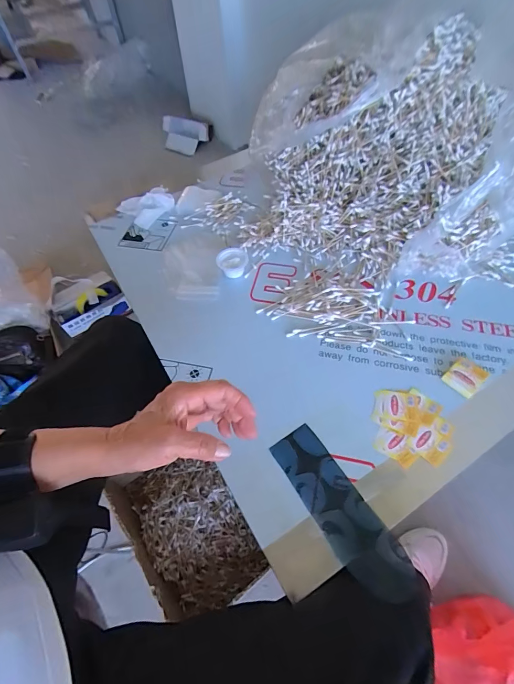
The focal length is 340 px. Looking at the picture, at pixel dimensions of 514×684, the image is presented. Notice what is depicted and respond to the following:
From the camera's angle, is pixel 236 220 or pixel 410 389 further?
pixel 236 220

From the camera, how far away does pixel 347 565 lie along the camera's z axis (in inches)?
13.76

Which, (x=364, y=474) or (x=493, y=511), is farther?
(x=493, y=511)

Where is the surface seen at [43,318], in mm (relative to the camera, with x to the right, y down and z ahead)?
(-652, -73, 1025)

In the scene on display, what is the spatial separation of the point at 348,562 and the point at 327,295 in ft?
1.152

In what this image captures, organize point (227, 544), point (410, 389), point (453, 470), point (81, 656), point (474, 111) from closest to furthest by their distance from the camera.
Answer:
point (81, 656), point (453, 470), point (410, 389), point (474, 111), point (227, 544)

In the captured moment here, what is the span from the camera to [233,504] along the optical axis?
2.421ft

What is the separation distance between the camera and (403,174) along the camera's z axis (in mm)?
573

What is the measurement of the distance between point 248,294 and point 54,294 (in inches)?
33.97

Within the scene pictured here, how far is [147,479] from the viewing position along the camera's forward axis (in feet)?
2.665

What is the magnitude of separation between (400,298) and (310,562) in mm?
395

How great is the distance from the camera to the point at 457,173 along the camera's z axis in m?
0.557

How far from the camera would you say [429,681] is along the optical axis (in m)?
0.309

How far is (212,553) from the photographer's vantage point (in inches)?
27.07

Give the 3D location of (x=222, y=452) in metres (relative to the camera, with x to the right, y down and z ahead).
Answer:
(-0.031, 0.097, 0.296)

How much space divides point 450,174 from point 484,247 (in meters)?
0.143

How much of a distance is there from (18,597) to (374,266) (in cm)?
58.2

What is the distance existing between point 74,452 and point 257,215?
1.764 feet

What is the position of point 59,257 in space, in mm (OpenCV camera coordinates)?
(-823, -352, 1396)

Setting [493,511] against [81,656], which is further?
[493,511]

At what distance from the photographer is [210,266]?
1.949 feet

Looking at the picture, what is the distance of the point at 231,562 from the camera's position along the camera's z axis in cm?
69.5

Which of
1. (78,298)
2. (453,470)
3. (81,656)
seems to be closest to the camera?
(81,656)
